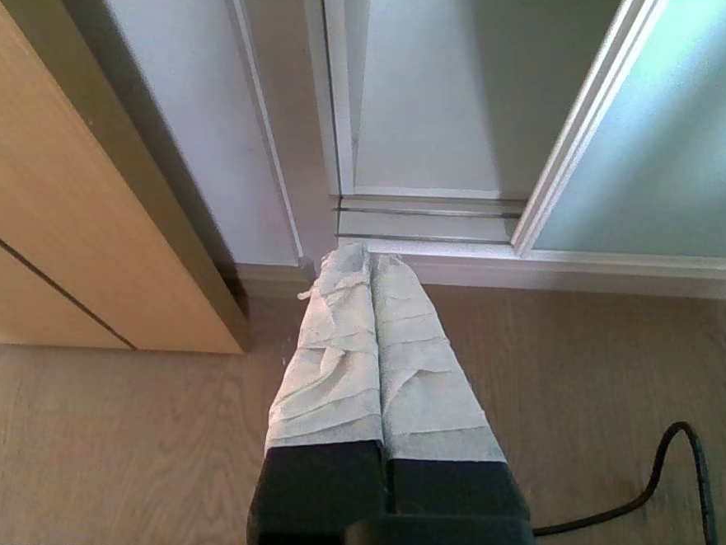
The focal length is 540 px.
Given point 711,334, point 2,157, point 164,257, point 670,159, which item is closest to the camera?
point 2,157

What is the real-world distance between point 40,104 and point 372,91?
600mm

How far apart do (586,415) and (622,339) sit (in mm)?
122

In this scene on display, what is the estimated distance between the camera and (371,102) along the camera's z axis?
81.7 centimetres

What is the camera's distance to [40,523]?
61.2 cm

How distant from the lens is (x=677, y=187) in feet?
1.974

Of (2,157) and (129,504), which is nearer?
(2,157)

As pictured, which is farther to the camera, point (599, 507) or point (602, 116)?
point (599, 507)

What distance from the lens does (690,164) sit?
1.853 ft

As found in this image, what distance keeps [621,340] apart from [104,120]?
0.683 metres

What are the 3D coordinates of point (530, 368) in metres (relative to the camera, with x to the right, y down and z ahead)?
(0.216, 0.126, 0.720)

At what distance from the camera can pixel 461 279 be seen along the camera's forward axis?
77.5 centimetres

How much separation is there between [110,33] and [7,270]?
0.261m

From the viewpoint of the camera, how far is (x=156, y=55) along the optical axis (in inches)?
15.58

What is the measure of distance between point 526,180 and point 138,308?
542 millimetres

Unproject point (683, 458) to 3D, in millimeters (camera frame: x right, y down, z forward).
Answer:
(385, 226, 673)

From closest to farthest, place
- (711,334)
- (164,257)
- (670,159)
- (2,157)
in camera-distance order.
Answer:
1. (2,157)
2. (164,257)
3. (670,159)
4. (711,334)

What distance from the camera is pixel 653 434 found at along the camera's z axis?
0.686 meters

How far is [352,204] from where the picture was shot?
2.451 ft

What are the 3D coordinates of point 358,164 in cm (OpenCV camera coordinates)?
(-0.9, -15.4, 77.1)

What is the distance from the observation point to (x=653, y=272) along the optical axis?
744 millimetres
